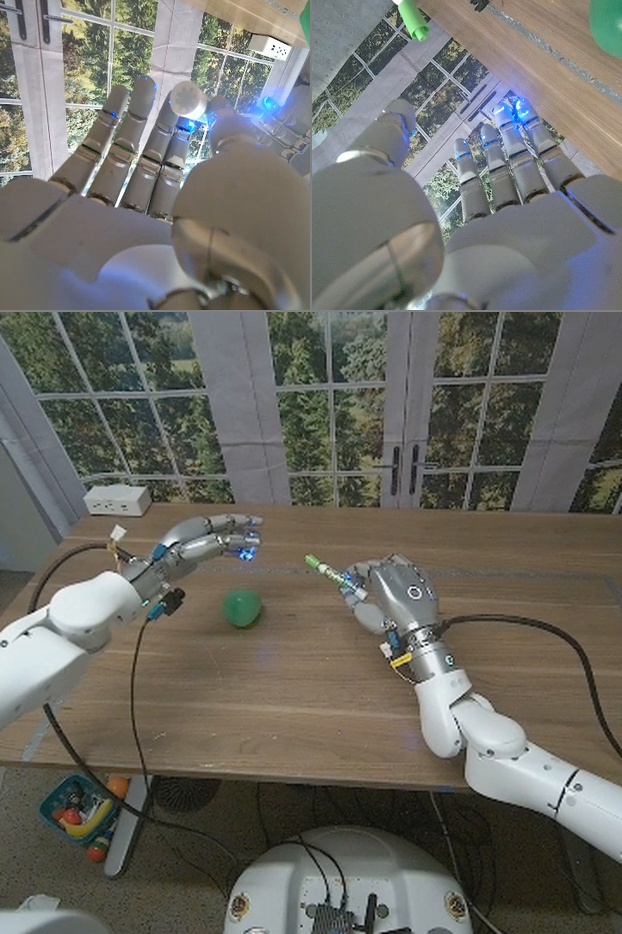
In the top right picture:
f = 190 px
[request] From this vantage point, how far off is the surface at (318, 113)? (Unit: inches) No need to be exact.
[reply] 37
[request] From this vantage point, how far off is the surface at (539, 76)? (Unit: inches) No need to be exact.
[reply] 15
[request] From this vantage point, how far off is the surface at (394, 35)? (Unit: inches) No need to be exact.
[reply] 35
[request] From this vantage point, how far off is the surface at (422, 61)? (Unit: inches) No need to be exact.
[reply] 31
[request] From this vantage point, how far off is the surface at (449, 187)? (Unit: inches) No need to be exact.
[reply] 23
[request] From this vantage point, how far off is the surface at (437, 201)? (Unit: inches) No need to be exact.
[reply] 24
